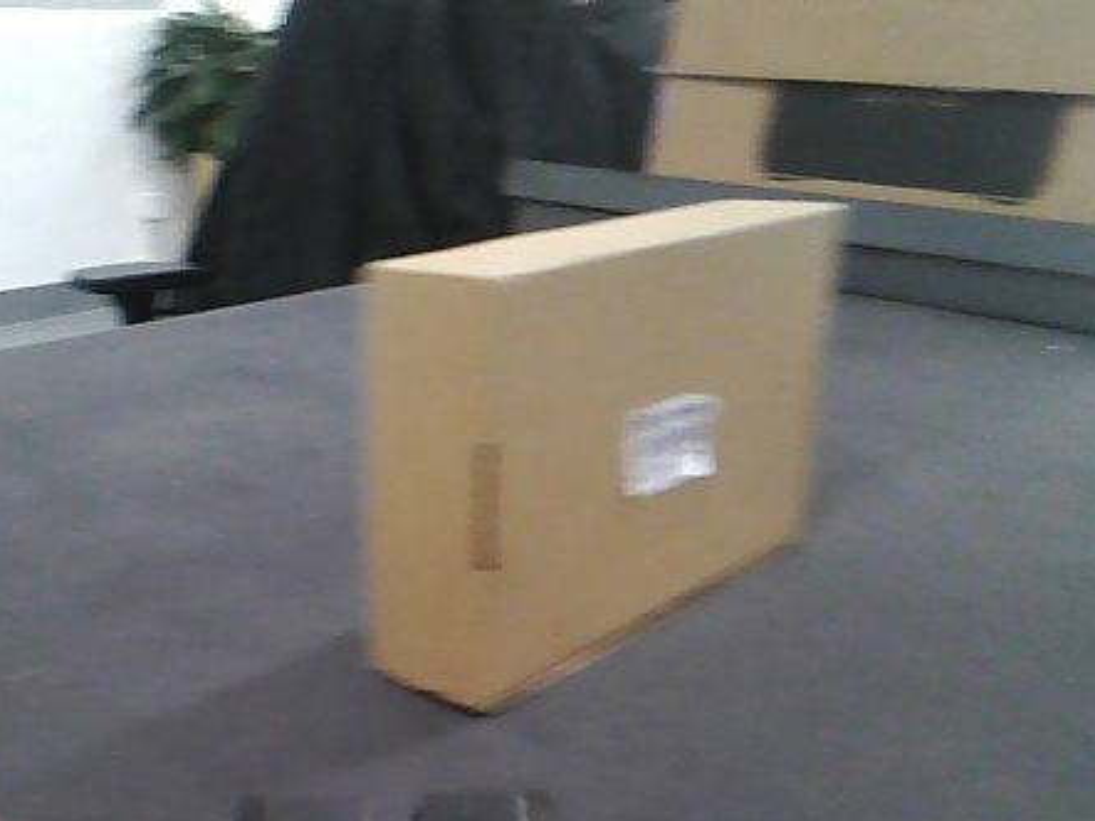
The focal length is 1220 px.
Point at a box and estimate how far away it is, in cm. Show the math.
Location: (594, 394)
Endpoints: (599, 650), (604, 222)
Size in pixels = √((604 - 599)² + (650 - 222)²) = 428 px
Real size ≈ 16.6 cm
Distance from the camera = focal length × real size / size in pixels = 1220 × 16.6 / 428 = 47.3 cm
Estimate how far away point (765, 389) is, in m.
0.542
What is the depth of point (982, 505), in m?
0.645
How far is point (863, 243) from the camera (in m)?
1.094
